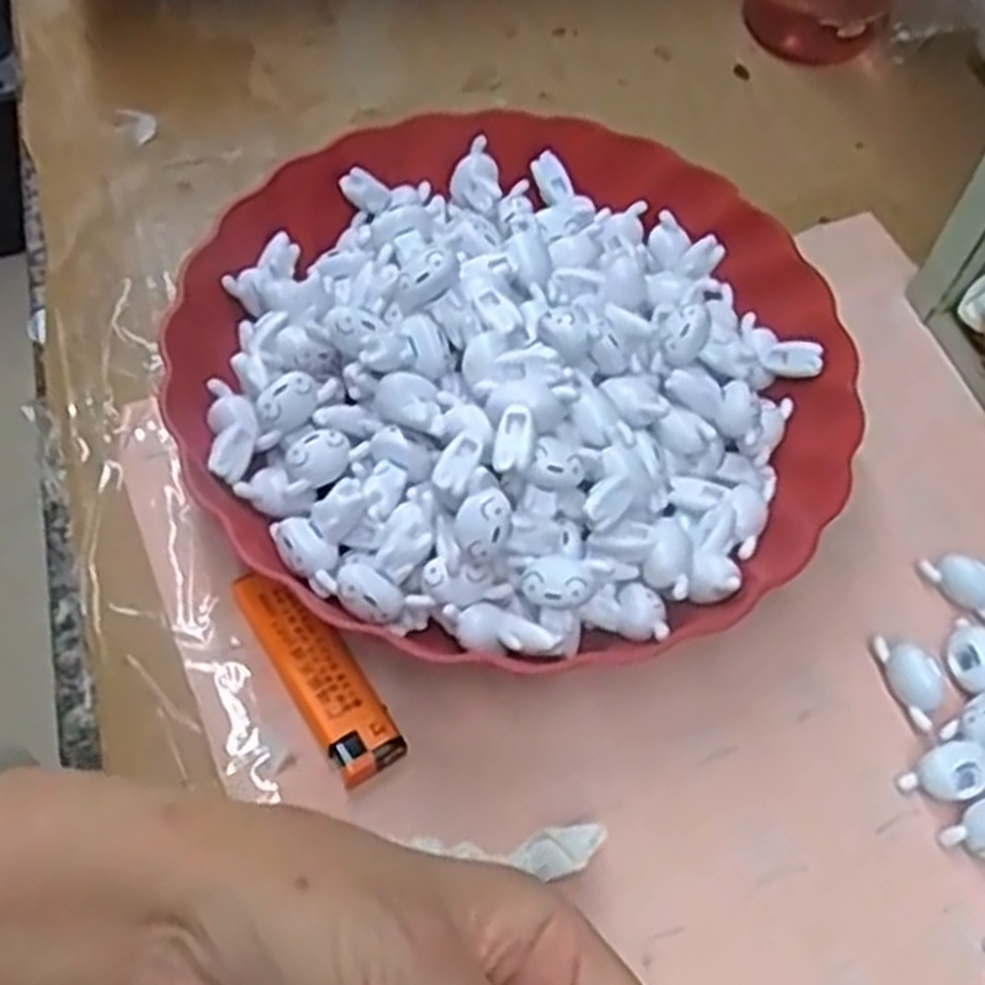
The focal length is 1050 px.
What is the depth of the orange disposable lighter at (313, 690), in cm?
35.1
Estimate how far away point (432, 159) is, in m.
0.363
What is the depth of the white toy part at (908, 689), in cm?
36.6
